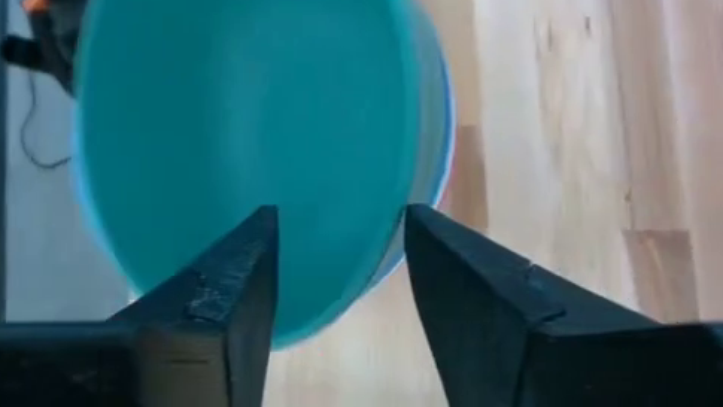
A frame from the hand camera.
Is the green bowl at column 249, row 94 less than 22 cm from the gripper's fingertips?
yes
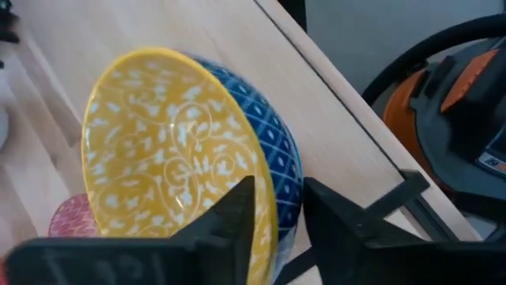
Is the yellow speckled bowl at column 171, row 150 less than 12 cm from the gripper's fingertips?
yes
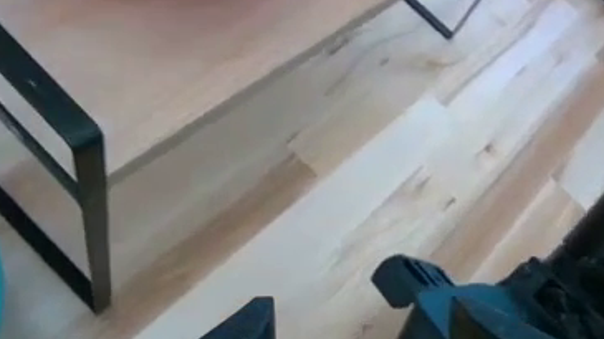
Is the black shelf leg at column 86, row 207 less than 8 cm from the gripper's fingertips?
no
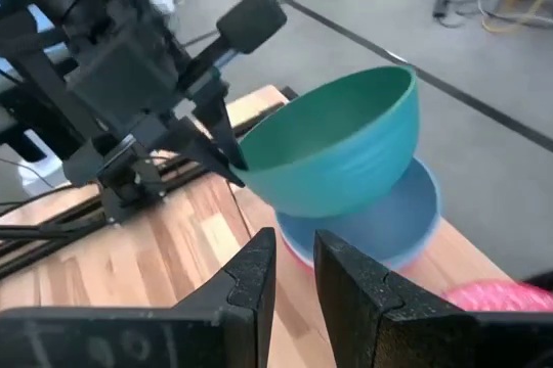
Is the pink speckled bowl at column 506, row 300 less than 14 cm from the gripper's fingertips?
no
